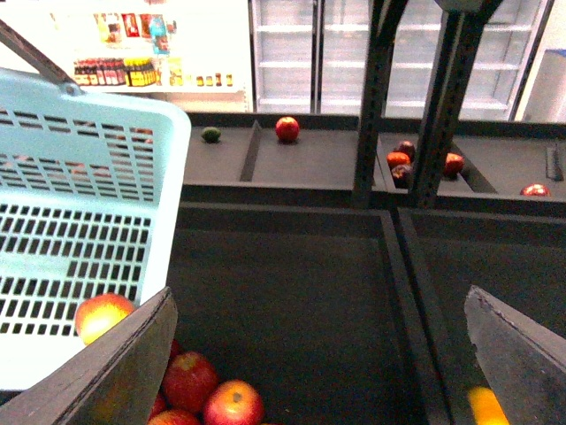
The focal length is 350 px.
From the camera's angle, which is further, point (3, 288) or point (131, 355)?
point (3, 288)

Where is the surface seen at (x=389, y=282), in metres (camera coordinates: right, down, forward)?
(0.224, 0.140, 0.742)

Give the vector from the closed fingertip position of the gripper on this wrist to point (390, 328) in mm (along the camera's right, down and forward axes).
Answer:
(198, 191, 574)

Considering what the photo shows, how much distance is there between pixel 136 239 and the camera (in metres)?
0.520

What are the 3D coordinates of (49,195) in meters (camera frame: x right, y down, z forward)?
(-0.338, -0.031, 0.506)

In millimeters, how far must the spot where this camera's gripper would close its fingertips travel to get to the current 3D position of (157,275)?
297

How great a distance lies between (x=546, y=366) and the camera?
0.071 metres

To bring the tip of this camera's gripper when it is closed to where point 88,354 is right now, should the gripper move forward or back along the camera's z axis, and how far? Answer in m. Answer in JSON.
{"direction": "back", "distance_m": 0.029}

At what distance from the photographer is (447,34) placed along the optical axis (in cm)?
71.8

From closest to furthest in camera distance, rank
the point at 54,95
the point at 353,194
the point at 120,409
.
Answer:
the point at 120,409
the point at 54,95
the point at 353,194

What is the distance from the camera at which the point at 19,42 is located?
1.036 ft

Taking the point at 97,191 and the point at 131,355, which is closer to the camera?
the point at 131,355

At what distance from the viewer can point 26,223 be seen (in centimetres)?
49.3

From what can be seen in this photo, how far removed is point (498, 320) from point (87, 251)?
1.742ft

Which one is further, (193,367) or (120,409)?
(193,367)

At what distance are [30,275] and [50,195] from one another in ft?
0.384

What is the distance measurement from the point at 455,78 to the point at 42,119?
75.3 cm

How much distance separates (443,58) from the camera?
0.742 meters

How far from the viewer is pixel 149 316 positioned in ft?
0.277

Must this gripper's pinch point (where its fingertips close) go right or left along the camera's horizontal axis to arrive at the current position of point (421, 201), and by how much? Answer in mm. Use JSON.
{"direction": "right", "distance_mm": 348}

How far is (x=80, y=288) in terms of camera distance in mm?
470

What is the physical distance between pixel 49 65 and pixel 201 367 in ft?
1.334

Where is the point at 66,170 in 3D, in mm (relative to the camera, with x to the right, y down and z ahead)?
(-288, -62, 464)

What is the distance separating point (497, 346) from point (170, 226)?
307 millimetres

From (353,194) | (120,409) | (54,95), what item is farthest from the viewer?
(353,194)

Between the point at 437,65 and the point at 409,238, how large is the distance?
38.1 centimetres

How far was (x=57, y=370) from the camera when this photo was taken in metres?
0.068
